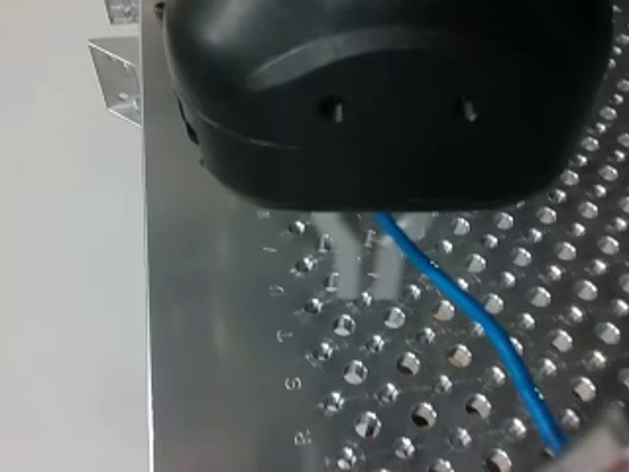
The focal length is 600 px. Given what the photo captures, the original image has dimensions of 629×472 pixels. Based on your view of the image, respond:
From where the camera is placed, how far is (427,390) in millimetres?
212

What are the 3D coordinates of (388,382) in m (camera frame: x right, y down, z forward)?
(0.027, 0.053, 0.214)

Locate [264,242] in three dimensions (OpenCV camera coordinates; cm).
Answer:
(-2.1, 0.3, 25.0)

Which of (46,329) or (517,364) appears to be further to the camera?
(46,329)

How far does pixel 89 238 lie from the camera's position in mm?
285

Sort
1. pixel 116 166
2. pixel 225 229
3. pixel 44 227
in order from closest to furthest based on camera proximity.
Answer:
pixel 225 229
pixel 44 227
pixel 116 166

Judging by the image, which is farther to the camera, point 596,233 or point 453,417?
point 596,233

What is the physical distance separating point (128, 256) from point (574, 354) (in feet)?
0.66

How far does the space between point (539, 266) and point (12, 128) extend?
272 millimetres

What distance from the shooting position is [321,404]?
0.21 m

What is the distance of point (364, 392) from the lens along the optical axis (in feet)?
0.69

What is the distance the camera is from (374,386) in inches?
8.36

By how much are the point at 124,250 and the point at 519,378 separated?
18.6cm

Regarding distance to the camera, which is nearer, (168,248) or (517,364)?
(517,364)

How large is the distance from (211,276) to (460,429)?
0.11 metres

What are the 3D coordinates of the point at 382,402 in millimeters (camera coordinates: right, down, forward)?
(24, 59, 209)

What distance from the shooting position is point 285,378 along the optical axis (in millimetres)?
213

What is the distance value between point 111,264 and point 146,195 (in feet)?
0.14

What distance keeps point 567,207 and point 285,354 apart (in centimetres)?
14.5

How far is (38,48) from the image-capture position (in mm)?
362

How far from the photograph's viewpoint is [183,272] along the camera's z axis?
240mm

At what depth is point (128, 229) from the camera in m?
0.29

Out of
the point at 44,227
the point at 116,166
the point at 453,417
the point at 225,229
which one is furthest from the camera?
the point at 116,166
